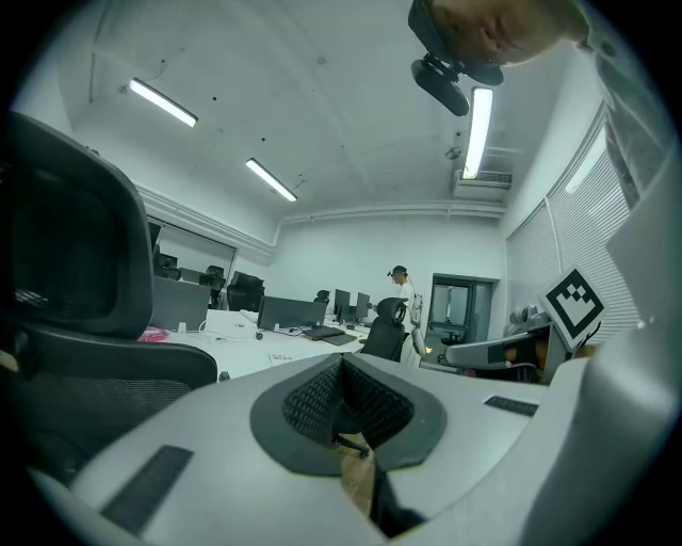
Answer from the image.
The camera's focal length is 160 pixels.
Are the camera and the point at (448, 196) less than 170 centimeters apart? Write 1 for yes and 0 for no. 0
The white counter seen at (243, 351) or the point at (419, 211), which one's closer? The white counter seen at (243, 351) is nearer.
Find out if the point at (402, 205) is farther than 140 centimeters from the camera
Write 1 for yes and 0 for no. 1
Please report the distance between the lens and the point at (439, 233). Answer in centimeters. 265.3 centimeters from the camera.
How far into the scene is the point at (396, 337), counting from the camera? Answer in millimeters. Its depth is about 747 millimeters.
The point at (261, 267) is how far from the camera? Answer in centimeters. It's 424.8 centimeters away.
